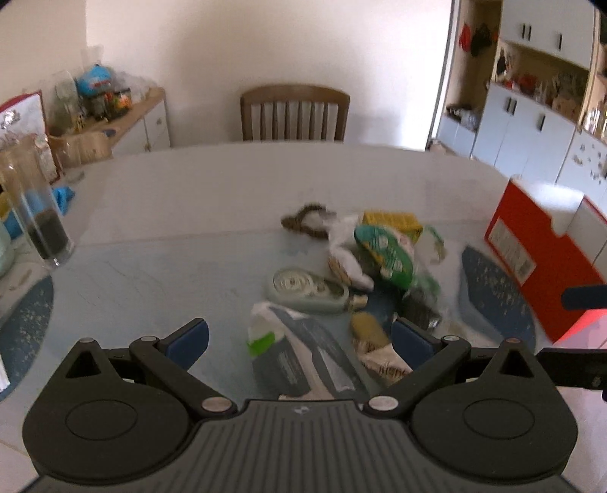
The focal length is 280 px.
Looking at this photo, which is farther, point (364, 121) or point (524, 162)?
point (524, 162)

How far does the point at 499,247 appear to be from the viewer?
1.134 feet

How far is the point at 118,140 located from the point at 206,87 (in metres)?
0.588

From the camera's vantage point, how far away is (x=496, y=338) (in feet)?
0.823

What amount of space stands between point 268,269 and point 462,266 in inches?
9.85

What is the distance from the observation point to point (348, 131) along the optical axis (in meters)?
1.270

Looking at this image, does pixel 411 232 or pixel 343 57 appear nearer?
pixel 411 232

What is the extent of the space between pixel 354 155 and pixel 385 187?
0.429ft

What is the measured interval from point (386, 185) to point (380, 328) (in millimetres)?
306

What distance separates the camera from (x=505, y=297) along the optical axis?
0.965ft

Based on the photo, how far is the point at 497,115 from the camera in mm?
1872

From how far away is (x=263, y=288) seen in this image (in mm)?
292

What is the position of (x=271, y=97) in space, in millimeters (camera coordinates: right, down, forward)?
(-122, -620, 1012)

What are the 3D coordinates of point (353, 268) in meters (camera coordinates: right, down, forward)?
(0.050, 0.015, 0.273)

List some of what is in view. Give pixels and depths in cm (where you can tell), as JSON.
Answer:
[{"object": "cluttered sideboard", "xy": [125, 110], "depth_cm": 75.0}, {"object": "pale green tape dispenser", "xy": [304, 290], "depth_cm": 27.4}, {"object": "green toy", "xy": [383, 254], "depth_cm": 28.6}, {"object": "yellow block", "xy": [393, 224]}, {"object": "wooden chair", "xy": [294, 95], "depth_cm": 103.7}, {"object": "tall glass", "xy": [42, 224]}]

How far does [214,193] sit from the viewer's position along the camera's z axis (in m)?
0.423

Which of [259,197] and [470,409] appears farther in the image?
[259,197]

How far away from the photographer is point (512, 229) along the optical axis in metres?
0.318
